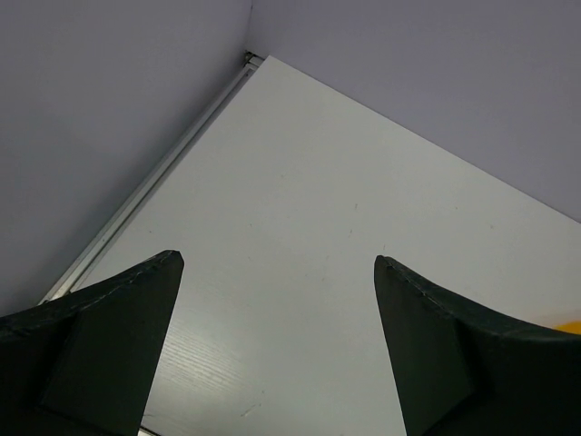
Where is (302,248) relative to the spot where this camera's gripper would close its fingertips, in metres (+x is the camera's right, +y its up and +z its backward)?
(0.025, -0.027, -0.420)

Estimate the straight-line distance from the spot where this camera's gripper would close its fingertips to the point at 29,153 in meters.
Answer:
0.318

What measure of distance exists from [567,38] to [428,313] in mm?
687

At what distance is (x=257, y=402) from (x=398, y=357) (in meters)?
0.387

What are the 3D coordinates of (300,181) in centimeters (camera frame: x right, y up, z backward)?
(1.7, 7.1, -63.2)

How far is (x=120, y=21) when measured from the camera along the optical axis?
373mm

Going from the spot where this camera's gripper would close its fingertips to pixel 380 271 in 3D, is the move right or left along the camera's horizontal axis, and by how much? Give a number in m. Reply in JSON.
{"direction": "right", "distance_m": 0.041}

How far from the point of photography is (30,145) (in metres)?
0.334

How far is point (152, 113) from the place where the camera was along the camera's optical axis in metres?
0.528

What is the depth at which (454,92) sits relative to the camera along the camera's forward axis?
0.685 m

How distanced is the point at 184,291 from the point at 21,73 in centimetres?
30.3

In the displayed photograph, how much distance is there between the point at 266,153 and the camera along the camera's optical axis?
641 mm

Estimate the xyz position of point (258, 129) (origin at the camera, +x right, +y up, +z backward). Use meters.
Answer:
(-0.060, 0.171, -0.663)

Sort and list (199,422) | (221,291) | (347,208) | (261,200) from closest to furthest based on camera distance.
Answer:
(199,422)
(221,291)
(261,200)
(347,208)

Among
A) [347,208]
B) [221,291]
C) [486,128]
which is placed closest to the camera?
[221,291]

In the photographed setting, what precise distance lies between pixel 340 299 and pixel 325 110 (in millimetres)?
399

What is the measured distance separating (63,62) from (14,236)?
7.29 inches

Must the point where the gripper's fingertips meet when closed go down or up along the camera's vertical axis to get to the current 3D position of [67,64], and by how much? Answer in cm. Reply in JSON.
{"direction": "up", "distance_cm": 16.5}

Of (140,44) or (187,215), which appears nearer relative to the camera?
(140,44)

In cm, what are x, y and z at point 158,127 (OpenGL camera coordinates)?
(-20.9, 14.8, -56.2)

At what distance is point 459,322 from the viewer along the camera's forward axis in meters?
0.077

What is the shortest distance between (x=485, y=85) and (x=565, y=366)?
739mm

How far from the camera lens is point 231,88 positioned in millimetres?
719

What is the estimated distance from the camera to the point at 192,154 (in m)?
0.596

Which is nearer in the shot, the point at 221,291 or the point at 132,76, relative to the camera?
the point at 132,76

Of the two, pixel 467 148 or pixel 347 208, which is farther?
pixel 467 148

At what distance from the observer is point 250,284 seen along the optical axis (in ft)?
1.697
